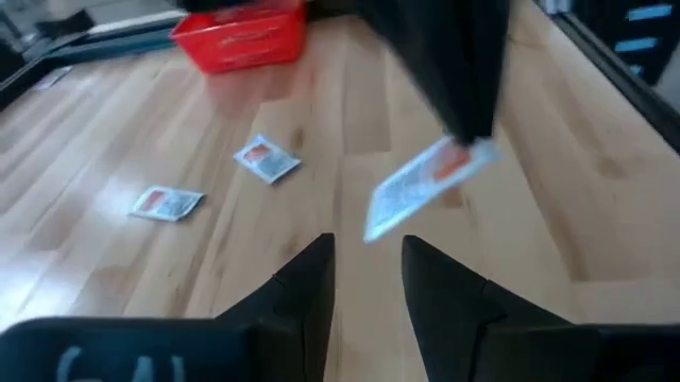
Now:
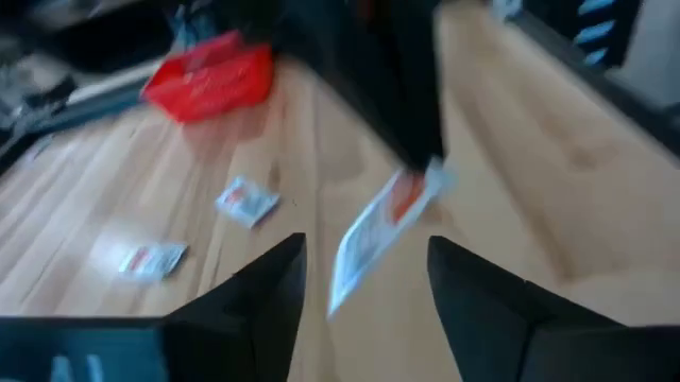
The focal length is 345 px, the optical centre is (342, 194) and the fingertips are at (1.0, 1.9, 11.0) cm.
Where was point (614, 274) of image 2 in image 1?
[624, 281]
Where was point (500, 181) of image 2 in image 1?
[524, 176]
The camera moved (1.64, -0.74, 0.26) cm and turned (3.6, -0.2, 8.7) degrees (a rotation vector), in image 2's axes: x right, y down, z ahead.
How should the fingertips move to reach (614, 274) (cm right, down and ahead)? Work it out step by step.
In image 1: (624, 281)
Lens distortion: small
Corrected for the turn = (624, 281) rotated by (-3.6, 0.2, -8.7) degrees = (642, 260)
Parallax in x = 642 - 614 = 28 px
Pixels from centre = 642 - 342 = 300 px
Depth = (focal length * move right - pixels from centre * move ahead) / parallax = (345 * 1.64 - 300 * 0.26) / 28 = (565.8 - 78) / 28 = 487.8 / 28 = 17.4 cm
Right of the camera ~ 13.9 cm
Down from the camera ~ 4.1 cm
From the fingertips = (right, down, depth) - fingertips = (13.9, 4.1, 17.4) - (1.0, 1.9, 11.0) = (12.9, 2.2, 6.4) cm
If I closed now, would that point be between the fingertips? no
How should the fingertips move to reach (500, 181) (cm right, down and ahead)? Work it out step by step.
In image 1: (524, 176)
Lens distortion: small
Corrected for the turn = (524, 176) rotated by (-3.6, 0.2, -8.7) degrees = (522, 170)
Parallax in x = 522 - 500 = 22 px
Pixels from centre = 522 - 342 = 180 px
Depth = (focal length * move right - pixels from centre * move ahead) / parallax = (345 * 1.64 - 180 * 0.26) / 22 = (565.8 - 46.8) / 22 = 519 / 22 = 23.6 cm
Right of the camera = (x - centre x) * depth / focal length = (500 - 342) * 23.6 / 345 = 10.8 cm
Down from the camera = (y - centre y) * depth / focal length = (181 - 194) * 23.6 / 345 = -0.9 cm
From the fingertips = (right, down, depth) - fingertips = (10.8, -0.9, 23.6) - (1.0, 1.9, 11.0) = (9.8, -2.8, 12.6) cm
If I closed now, would that point be between the fingertips? no
